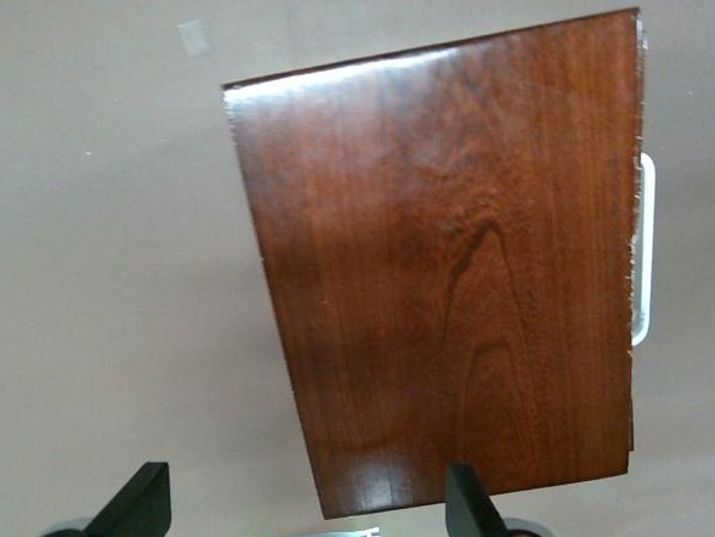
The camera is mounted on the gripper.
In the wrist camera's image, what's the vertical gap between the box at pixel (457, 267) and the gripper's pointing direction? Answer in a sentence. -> To bring the jaws onto the box at pixel (457, 267) vertically in the wrist view, the gripper should travel 6.8 cm up.
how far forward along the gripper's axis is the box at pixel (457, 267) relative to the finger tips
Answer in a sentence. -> The remaining forward travel before the fingers are even with the box at pixel (457, 267) is 16.9 cm.
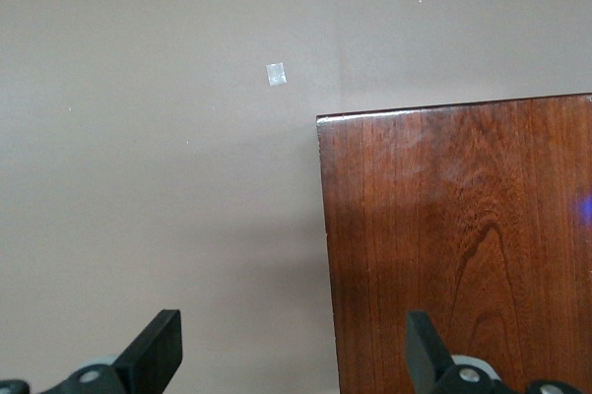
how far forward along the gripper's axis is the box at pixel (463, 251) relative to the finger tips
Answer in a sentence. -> The remaining forward travel before the fingers are even with the box at pixel (463, 251) is 19.7 cm.
